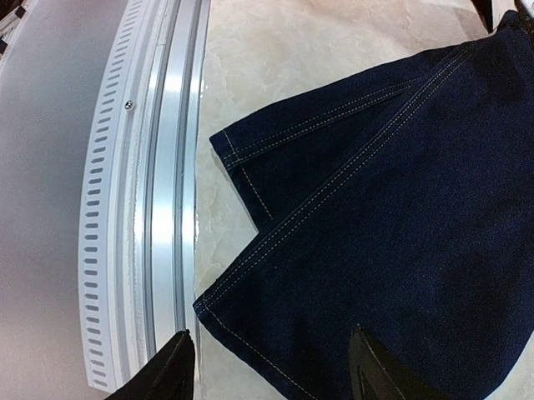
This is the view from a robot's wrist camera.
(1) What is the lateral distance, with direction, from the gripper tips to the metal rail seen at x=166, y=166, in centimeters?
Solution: Around 8.7 cm left.
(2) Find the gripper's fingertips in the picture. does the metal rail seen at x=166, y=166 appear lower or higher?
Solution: The metal rail seen at x=166, y=166 is higher in the picture.
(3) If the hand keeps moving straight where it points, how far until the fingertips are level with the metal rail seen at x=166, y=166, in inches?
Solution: 6.3 in from the fingertips.
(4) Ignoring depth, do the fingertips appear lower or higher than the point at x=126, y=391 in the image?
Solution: The fingertips are higher in the image.
